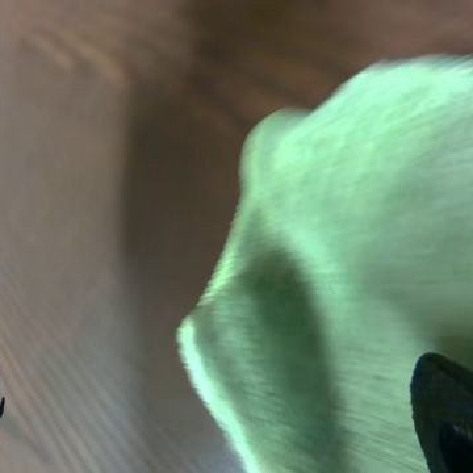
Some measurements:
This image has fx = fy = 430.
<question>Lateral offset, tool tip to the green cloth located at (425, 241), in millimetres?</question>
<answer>right: 69</answer>
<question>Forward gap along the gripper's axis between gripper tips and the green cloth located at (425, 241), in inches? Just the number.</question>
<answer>1.8</answer>
